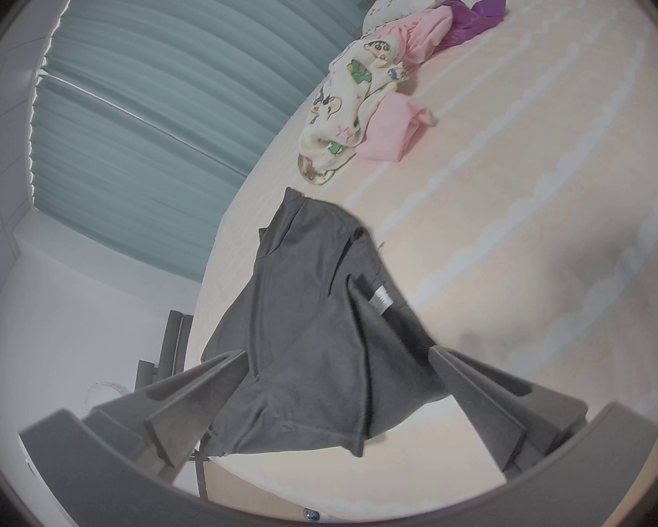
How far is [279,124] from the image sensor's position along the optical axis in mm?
1234

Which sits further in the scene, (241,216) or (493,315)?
(241,216)

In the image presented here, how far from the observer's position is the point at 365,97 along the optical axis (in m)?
0.211

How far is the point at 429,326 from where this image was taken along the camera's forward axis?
0.420ft

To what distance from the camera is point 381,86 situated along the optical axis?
0.674 feet

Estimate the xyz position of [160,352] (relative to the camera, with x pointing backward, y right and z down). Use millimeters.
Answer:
(-1625, -1781, 958)

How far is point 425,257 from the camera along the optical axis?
149 millimetres

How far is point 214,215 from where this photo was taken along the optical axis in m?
1.734

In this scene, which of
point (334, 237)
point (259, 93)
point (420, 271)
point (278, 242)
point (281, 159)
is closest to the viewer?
point (420, 271)

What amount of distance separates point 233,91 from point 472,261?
1.648 m

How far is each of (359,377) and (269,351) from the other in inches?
6.29

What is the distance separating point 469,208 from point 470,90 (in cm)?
17.0

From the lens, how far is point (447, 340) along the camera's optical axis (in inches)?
4.51

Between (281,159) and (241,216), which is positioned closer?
(281,159)

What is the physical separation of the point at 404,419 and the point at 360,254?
147mm

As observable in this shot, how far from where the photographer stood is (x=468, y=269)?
120 millimetres

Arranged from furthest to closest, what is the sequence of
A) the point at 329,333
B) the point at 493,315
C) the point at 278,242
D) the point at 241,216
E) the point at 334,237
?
the point at 241,216
the point at 278,242
the point at 334,237
the point at 329,333
the point at 493,315

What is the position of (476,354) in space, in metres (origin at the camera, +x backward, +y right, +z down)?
(-0.098, 0.089, 0.057)

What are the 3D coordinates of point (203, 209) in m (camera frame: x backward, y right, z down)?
(-1.662, -1.200, -0.496)

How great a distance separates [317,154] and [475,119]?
8.37 inches

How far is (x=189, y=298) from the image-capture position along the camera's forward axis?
2185 millimetres

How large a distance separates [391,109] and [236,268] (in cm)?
53.1

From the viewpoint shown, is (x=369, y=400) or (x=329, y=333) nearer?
(x=369, y=400)
